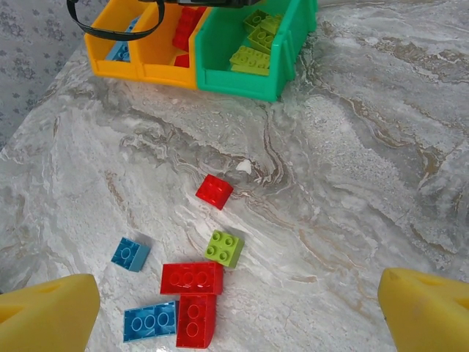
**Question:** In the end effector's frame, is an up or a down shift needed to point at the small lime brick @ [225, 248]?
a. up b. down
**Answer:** b. down

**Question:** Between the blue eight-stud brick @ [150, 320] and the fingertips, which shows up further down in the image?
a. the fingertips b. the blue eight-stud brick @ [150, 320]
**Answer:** b. the blue eight-stud brick @ [150, 320]

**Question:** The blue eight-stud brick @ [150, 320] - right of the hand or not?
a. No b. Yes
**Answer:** a. No

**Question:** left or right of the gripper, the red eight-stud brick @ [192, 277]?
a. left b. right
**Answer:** a. left

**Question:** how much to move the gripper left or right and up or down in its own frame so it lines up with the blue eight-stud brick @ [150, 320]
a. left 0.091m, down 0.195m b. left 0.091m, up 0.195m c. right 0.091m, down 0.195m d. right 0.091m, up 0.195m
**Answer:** a. left 0.091m, down 0.195m

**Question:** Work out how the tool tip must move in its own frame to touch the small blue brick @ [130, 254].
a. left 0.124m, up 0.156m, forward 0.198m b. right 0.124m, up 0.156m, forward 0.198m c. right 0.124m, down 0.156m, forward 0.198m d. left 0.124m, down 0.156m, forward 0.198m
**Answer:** d. left 0.124m, down 0.156m, forward 0.198m

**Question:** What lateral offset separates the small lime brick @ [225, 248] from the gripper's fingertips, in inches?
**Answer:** Left 0.4in.

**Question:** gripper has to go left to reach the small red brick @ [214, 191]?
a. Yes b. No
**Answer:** a. Yes

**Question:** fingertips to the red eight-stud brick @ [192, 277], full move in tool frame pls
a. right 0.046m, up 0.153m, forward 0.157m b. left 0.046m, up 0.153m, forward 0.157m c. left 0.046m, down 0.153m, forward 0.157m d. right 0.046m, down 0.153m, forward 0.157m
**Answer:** c. left 0.046m, down 0.153m, forward 0.157m

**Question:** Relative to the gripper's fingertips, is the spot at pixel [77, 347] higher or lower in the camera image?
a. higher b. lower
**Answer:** b. lower

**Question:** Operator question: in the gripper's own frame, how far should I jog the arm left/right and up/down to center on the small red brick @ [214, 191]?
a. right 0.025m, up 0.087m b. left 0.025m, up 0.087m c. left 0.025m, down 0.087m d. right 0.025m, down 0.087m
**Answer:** c. left 0.025m, down 0.087m

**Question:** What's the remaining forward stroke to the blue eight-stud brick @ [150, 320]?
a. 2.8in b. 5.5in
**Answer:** b. 5.5in

